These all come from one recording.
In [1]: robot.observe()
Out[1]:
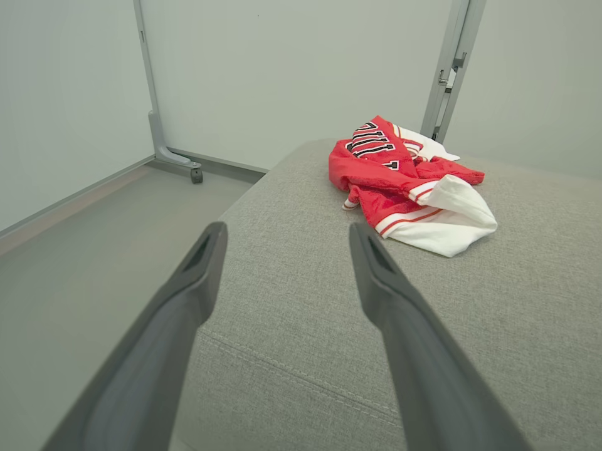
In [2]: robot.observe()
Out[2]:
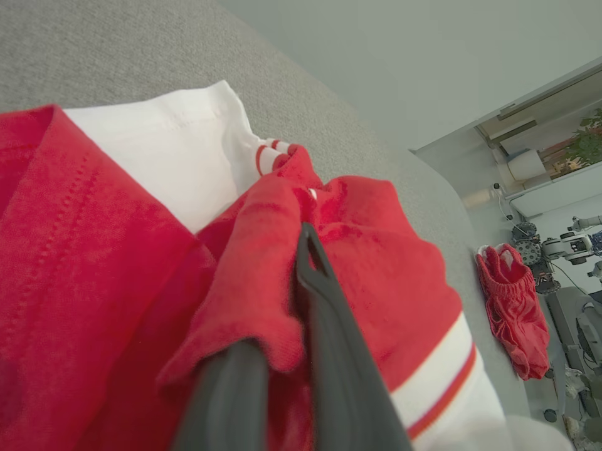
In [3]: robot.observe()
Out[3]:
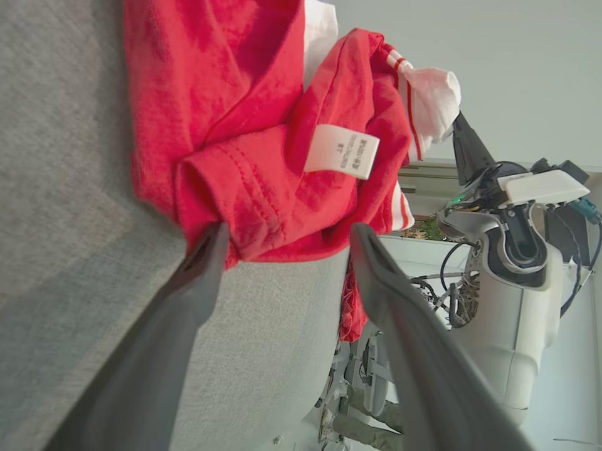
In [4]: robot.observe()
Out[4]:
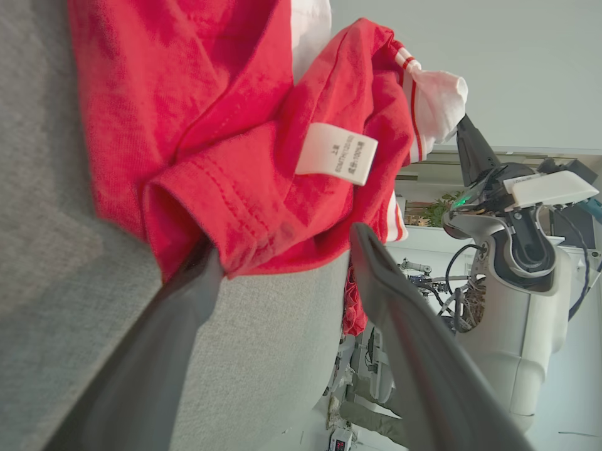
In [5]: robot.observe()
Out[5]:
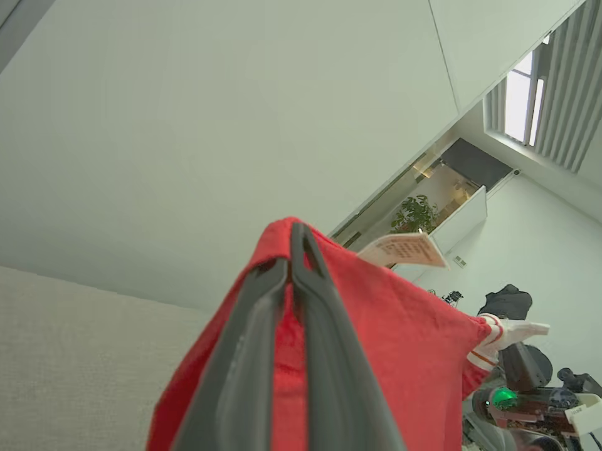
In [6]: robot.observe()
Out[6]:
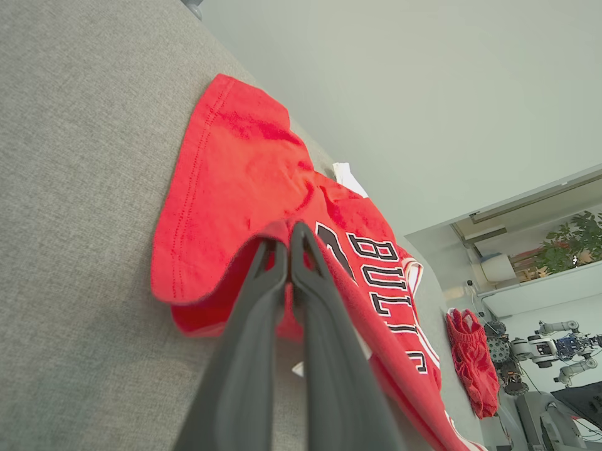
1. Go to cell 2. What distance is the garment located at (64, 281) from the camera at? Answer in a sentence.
The distance from the camera to the garment located at (64, 281) comes out to 7.7 centimetres.
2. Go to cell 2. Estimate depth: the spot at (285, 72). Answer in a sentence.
The camera sees the spot at (285, 72) at a depth of 25.6 centimetres.
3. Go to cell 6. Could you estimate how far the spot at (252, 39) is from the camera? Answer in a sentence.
The spot at (252, 39) is at a depth of 58.9 centimetres.
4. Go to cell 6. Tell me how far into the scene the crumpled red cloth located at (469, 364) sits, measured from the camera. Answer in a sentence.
From the lens, the crumpled red cloth located at (469, 364) is about 54.7 centimetres away.
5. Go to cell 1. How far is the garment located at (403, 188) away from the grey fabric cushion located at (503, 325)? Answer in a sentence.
As the crow flies, the garment located at (403, 188) to the grey fabric cushion located at (503, 325) is 15.2 centimetres.
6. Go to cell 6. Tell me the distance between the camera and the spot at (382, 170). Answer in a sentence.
The photo places the spot at (382, 170) at a depth of 86.4 centimetres.
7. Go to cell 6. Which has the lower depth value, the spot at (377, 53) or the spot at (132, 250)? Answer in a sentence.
From the camera's viewpoint, the closer of the spot at (377, 53) and the spot at (132, 250) is the spot at (132, 250).
